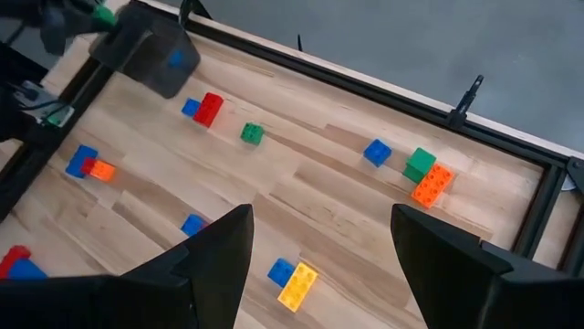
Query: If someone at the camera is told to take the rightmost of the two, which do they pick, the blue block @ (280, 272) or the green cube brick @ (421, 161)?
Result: the green cube brick
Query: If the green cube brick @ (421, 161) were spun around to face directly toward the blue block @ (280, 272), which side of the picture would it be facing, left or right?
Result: left
